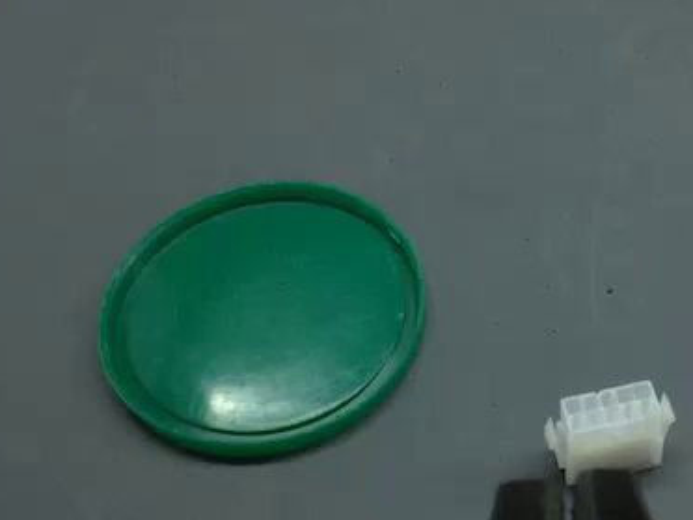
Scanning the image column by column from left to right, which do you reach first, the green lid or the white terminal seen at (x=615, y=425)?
the green lid

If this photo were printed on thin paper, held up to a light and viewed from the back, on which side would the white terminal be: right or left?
left

